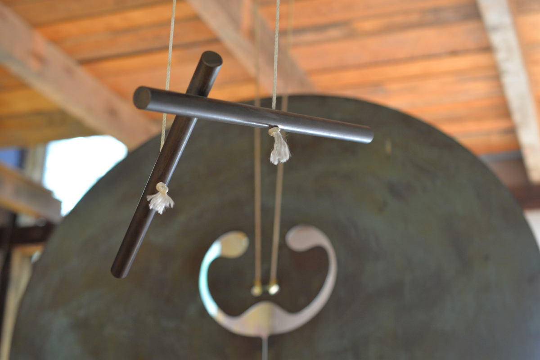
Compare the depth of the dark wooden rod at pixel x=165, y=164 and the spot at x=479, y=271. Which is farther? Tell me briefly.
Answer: The spot at x=479, y=271, by depth.
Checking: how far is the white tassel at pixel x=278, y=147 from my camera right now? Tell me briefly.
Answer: Looks like 0.80 m.
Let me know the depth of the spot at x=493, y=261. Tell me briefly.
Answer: Its depth is about 1.22 m.
